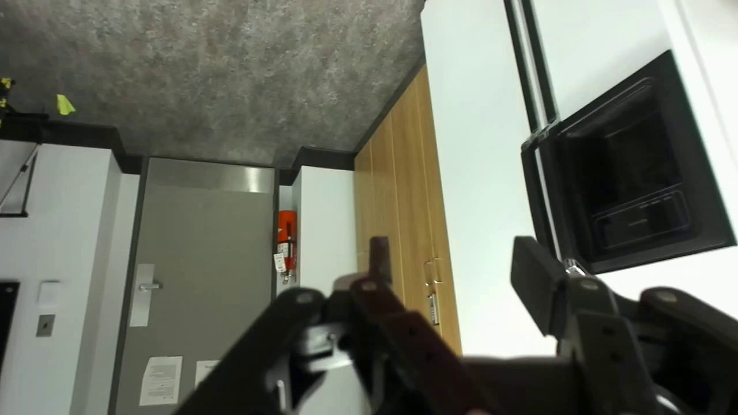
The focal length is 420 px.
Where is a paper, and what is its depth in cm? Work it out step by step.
Pixel: (162, 382)
Endpoints: (142, 379), (180, 383)
Apparent span = sqrt((180 - 142)**2 + (383 - 379)**2) = 38 px
True span ~ 23.6 cm
Distance = focal length * true span / apparent span = 420 * 23.6 / 38 = 260.8 cm
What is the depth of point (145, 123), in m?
2.834
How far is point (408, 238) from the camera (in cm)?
204.7
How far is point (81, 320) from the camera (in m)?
2.565
